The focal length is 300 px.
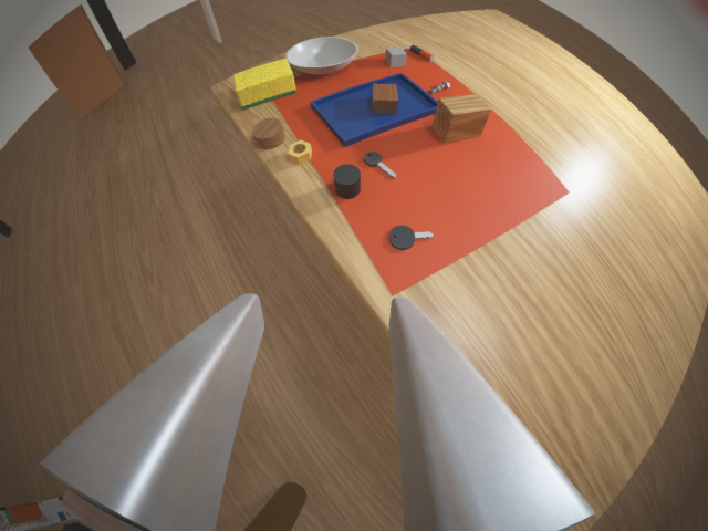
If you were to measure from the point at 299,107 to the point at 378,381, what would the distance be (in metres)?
0.751

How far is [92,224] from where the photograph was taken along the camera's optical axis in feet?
3.624

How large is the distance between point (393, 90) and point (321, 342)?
73.3cm

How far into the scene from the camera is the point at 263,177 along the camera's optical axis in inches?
44.75

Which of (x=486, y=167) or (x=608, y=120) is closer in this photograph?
(x=486, y=167)

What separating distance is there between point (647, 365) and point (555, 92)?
0.502m

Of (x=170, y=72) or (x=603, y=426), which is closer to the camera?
(x=603, y=426)

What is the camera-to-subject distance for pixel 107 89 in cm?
154.0

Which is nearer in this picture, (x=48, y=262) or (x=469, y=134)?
(x=469, y=134)

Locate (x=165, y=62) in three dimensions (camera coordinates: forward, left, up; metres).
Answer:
(1.693, 1.552, 1.671)

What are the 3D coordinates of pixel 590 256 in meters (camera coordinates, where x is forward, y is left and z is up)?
(0.289, -0.294, 0.012)

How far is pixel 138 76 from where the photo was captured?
65.34 inches

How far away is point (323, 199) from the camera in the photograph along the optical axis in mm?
322

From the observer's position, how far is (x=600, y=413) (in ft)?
0.720

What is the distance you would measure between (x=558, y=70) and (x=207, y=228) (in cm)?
123.0

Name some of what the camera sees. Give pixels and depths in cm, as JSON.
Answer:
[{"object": "tray", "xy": [357, 110], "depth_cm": 37.4}, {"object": "key", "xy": [376, 160], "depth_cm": 33.6}, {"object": "cylinder", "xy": [346, 180], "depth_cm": 29.8}, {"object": "block", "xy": [460, 117], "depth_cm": 31.2}, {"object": "nut", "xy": [300, 148], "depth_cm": 34.5}]

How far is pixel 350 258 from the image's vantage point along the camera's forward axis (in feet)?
0.967

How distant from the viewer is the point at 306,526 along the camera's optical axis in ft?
2.179
